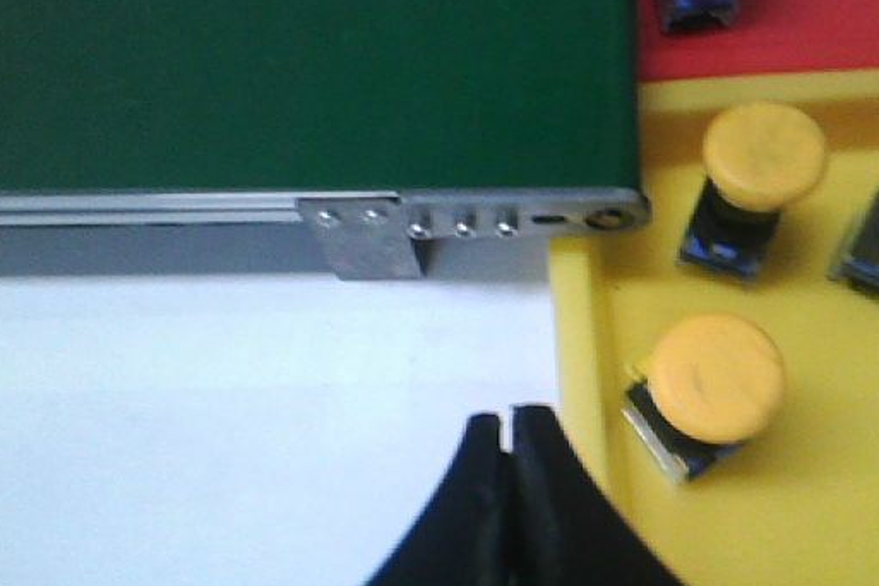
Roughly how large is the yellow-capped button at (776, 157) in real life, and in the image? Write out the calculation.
Physical size ~ 3.7 cm
Opposite edges: (703, 157), (826, 157)
Size in the image = 826 - 703 = 123 px
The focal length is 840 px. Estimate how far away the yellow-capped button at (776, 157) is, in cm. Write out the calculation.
Distance = focal length * physical size / size in the image = 840 * 3.7 / 123 = 25.3 cm
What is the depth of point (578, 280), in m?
0.296
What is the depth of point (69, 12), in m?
0.300
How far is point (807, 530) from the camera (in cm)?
28.7
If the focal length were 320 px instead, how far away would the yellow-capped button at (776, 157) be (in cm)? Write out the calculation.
Distance = focal length * physical size / size in the image = 320 * 3.7 / 123 = 9.6 cm
